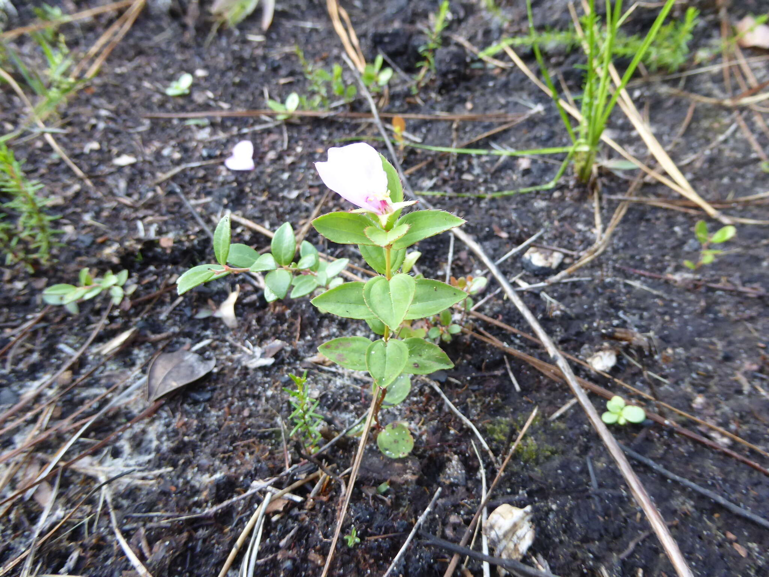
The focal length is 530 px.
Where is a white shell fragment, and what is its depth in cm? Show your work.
Position in the image: (510, 531)
Edges: (509, 505), (510, 558)
Apparent size = √((510 − 509)² + (558 − 505)²) = 53 px
Real size ≈ 1.5 cm
Depth = focal length × real size / apparent size = 530 × 1.5 / 53 = 15.0 cm
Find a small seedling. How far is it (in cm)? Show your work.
Position in the image: (268, 264)
Edges: (185, 271), (342, 268)
Apparent size = √((342 − 185)² + (271 − 268)²) = 157 px
Real size ≈ 4.6 cm
Depth = focal length × real size / apparent size = 530 × 4.6 / 157 = 15.5 cm
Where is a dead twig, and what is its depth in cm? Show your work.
Position in the image: (460, 416)
Edges: (426, 377), (496, 463)
Apparent size = √((496 − 426)² + (463 − 377)²) = 111 px
Real size ≈ 3.5 cm
Depth = focal length × real size / apparent size = 530 × 3.5 / 111 = 16.7 cm
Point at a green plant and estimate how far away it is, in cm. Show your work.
Position in the image: (388, 285)
Edges: (364, 145), (404, 454)
Apparent size = √((404 − 364)² + (454 − 145)²) = 312 px
Real size ≈ 7.7 cm
Depth = focal length × real size / apparent size = 530 × 7.7 / 312 = 13.1 cm
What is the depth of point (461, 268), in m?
0.21
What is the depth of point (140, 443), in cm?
16.4
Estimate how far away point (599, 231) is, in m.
0.22
